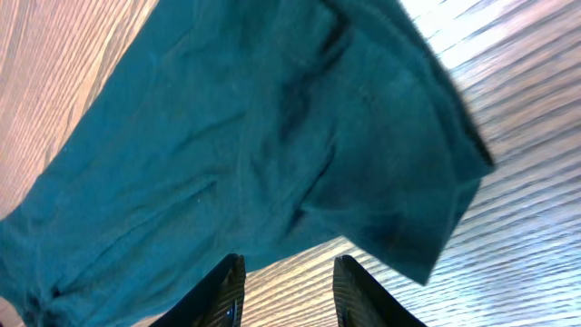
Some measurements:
Operator: Which would the camera see as farther away: point (541, 99) or point (292, 82)?
Robot: Point (292, 82).
Operator: how about point (451, 32), is it farther than 6cm from the camera
(yes/no)
Robot: Yes.
Operator: Report the depth value at point (410, 122). Report lengths in centimetres.
Robot: 12.6cm.
Operator: Need depth of point (347, 120) from the camera. Report lengths in centimetres.
Robot: 14.0cm.
Operator: camera distance: point (271, 259) less than point (41, 217)? (yes/no)
Robot: Yes.
Operator: How far is point (347, 120) to point (410, 122)? Report lengths in centimetres.
Robot: 2.8cm.
